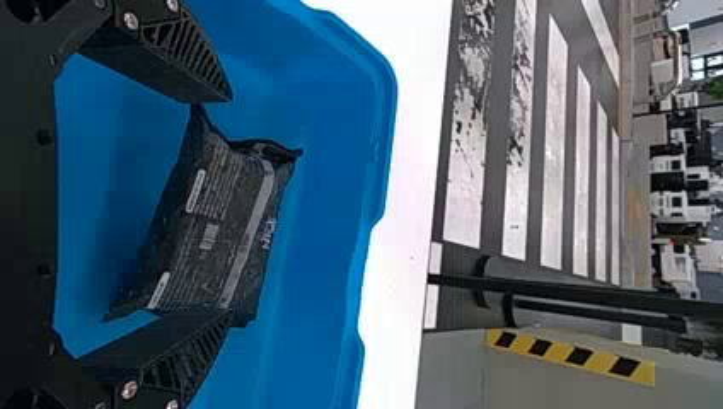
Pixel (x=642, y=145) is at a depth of 6.72m.
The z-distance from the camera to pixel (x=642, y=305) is 1.14m.
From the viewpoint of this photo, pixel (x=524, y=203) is 2.73m away.
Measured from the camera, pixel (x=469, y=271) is 2.09m away.
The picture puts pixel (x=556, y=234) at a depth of 3.28m.
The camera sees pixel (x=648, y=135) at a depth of 5.91m.
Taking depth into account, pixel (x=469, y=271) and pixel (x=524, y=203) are 0.95m apart.
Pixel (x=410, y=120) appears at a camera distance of 0.42m.
